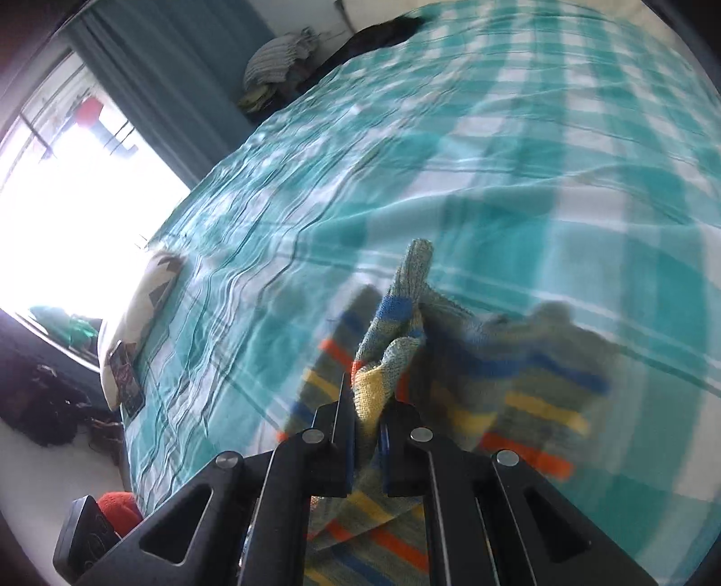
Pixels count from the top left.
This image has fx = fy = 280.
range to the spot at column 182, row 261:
50.6cm.
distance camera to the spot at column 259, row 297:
30.7cm.
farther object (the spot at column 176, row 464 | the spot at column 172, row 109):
The spot at column 172, row 109.
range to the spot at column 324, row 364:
21.0cm.
